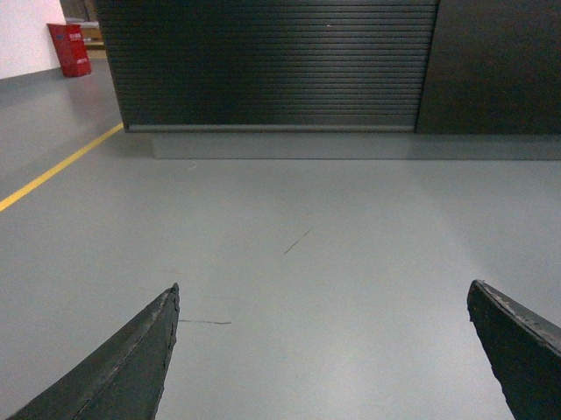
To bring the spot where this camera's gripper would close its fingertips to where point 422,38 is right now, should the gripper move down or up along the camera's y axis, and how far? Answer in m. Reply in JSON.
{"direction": "up", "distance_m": 0.764}

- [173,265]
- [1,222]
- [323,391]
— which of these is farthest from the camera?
[1,222]

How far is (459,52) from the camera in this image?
1.45m

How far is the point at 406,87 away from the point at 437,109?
17.7 cm

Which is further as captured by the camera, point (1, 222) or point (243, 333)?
point (1, 222)

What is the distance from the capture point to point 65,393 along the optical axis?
66mm

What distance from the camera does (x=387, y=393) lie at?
70.1cm

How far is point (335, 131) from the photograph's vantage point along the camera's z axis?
165.9 centimetres

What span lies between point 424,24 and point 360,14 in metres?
0.26

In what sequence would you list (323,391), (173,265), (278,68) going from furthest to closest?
(278,68) → (173,265) → (323,391)

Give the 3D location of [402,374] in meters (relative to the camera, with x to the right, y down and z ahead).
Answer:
(0.242, 0.329, 0.734)

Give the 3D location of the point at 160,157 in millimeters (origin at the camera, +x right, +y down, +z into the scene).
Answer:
(-643, -305, 1782)

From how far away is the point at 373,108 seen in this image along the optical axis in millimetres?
1577

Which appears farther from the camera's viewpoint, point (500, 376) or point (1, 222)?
point (1, 222)

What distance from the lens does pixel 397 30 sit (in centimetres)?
142.5

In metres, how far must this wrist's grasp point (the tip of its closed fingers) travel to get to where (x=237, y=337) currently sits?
0.77

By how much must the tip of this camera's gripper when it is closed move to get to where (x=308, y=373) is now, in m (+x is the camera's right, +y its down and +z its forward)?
(0.035, 0.306, 0.636)

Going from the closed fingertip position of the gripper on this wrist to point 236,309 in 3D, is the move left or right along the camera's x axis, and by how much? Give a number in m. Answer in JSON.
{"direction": "left", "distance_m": 0.138}

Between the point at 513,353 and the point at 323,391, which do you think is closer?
the point at 513,353

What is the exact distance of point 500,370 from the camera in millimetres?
84

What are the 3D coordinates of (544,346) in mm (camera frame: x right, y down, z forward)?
(54, 27, 74)

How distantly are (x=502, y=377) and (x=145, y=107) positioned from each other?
5.769 feet

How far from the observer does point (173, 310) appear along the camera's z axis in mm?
96

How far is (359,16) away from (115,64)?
1044mm

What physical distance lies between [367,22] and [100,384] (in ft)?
5.32

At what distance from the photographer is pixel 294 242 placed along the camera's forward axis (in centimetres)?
114.4

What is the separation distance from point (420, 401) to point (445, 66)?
1.34 meters
